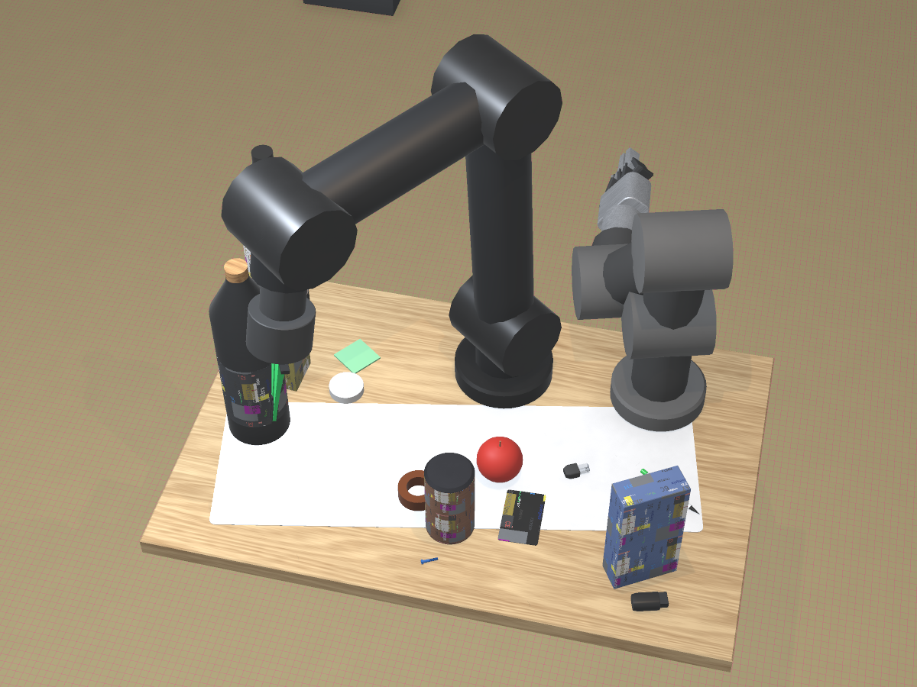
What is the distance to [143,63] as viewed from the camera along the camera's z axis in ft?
13.199

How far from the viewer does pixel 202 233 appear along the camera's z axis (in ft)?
11.764

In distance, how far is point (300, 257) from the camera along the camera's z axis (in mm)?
1739

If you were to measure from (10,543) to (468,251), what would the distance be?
1209mm

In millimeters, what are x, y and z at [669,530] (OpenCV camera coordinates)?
(268, 238, 1951)

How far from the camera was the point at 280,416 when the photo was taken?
215.5 cm

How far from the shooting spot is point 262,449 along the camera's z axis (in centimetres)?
216.8

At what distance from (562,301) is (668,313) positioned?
1397mm

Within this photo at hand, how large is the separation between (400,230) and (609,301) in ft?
4.976

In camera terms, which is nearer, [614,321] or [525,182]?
[525,182]

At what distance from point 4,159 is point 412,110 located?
2223 mm

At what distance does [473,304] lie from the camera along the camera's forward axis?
7.057 feet

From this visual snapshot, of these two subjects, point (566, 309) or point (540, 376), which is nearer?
point (540, 376)

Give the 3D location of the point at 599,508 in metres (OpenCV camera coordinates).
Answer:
(0.192, 0.225, 2.096)

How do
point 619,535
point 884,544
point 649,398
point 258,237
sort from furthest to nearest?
point 884,544
point 649,398
point 619,535
point 258,237

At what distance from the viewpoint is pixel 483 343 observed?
2.147 m

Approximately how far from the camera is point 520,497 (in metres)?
2.109
